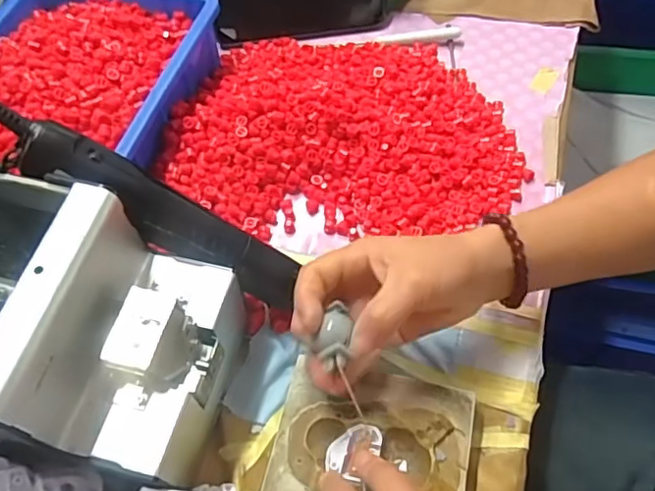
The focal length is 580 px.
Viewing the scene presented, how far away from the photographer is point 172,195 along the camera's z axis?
356 mm

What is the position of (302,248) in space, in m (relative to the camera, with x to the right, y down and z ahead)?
(-0.019, 0.003, 0.446)

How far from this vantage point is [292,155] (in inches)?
18.47

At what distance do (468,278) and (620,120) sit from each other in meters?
0.731

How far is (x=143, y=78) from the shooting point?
17.75 inches

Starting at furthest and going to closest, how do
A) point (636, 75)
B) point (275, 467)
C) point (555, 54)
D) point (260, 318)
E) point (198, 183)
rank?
point (636, 75), point (555, 54), point (198, 183), point (260, 318), point (275, 467)

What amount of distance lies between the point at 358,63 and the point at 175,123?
6.90 inches

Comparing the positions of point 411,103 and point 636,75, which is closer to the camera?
point 411,103

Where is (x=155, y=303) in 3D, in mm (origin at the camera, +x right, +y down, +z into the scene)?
(-94, 32, 317)

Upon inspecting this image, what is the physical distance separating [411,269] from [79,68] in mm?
322

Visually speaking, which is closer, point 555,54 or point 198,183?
point 198,183

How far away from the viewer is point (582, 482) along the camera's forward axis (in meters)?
0.415

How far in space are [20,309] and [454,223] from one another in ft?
0.991

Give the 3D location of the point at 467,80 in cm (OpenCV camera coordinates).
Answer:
(12.8, -15.0, 52.9)

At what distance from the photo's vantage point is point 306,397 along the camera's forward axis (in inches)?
14.20

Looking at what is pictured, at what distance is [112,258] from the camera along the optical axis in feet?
1.123

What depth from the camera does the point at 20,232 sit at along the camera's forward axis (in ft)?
1.160

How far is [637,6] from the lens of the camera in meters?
1.018

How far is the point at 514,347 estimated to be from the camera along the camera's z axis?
1.311ft

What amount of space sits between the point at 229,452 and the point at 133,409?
8.5cm

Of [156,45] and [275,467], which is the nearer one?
[275,467]

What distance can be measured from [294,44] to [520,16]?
0.752ft

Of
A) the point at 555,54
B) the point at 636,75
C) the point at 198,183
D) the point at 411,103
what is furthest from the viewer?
the point at 636,75
